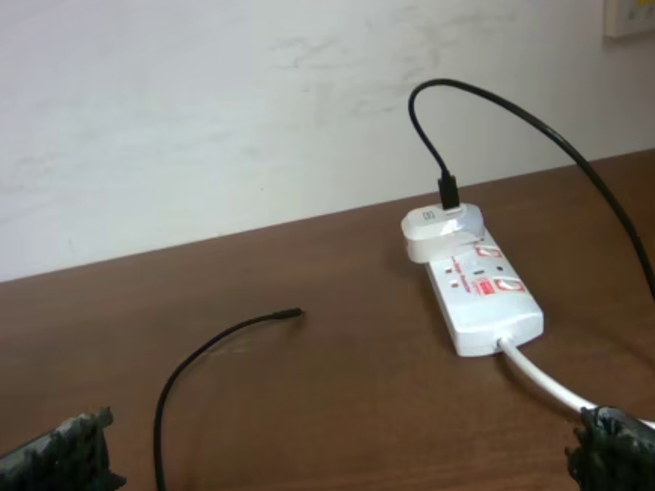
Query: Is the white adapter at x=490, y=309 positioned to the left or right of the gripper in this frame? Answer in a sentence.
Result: To line up with the white adapter at x=490, y=309, the gripper must shift right.
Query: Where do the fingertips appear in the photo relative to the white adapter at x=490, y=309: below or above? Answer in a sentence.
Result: In the photo, the fingertips are below the white adapter at x=490, y=309.
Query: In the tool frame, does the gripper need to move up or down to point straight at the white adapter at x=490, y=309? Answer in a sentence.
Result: In the gripper's frame, the vertical direction toward the white adapter at x=490, y=309 is down.
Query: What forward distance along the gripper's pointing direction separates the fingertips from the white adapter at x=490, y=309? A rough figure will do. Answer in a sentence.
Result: Along where the gripper points, the separation between its tips and the white adapter at x=490, y=309 is 23 cm.
